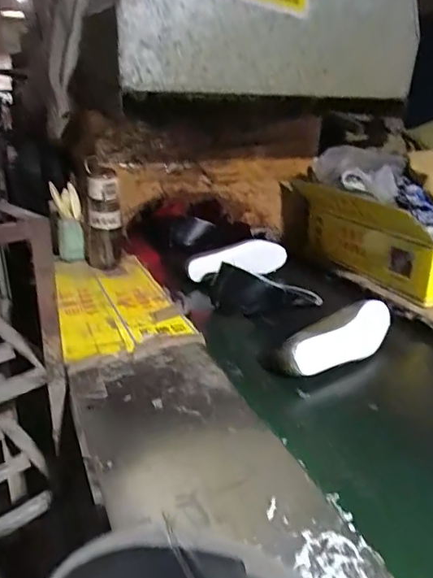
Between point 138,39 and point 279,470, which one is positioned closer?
point 279,470

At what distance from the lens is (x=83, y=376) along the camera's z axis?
26.54 inches

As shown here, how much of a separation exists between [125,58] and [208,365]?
0.536 metres

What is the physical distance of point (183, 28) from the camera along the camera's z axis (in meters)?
0.766

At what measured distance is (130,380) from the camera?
2.238 ft

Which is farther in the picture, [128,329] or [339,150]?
[339,150]

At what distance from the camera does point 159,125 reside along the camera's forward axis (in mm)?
1045

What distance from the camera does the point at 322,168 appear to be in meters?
1.122

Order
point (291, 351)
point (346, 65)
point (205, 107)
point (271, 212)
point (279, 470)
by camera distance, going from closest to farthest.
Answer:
point (279, 470) → point (291, 351) → point (346, 65) → point (205, 107) → point (271, 212)

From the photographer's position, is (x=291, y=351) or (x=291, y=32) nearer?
(x=291, y=351)

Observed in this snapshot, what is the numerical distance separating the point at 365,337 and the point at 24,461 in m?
0.613

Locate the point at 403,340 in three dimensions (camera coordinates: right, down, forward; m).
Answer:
(0.355, 0.097, 0.880)

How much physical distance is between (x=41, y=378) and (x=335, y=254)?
2.685 ft

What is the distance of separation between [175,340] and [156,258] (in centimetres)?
52.1

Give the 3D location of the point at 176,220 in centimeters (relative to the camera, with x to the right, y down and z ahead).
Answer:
(-10.5, -18.0, 122.3)

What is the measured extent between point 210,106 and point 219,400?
680 mm

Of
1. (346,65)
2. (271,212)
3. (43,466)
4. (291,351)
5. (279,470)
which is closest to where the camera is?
(279,470)

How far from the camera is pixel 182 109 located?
3.296ft

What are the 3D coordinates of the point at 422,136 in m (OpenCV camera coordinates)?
(0.787, -0.579, 1.770)

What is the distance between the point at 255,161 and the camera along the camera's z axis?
1171 millimetres

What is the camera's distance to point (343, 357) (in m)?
0.761

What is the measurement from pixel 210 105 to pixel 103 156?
10.54 inches

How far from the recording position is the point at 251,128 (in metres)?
1.216
